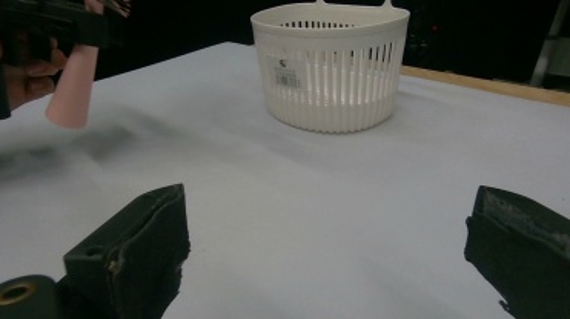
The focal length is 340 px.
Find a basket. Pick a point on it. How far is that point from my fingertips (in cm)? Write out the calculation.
Where the fingertips would meet: pixel (319, 203), depth ~ 11.2 cm
Basket: pixel (329, 65), depth ~ 29.2 cm
Ahead = object depth - fingertip depth = 29.2 - 11.2 = 18.0 cm
Right of the fingertips ~ 2.3 cm
Down from the fingertips ~ -11.0 cm
Straight-line distance = sqrt(ahead**2 + right**2 + down**2) = sqrt(18.0**2 + 2.3**2 + (-11.0)**2) = 21.2 cm
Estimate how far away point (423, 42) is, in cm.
180.0
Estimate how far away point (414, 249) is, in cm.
21.1
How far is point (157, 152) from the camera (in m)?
0.335
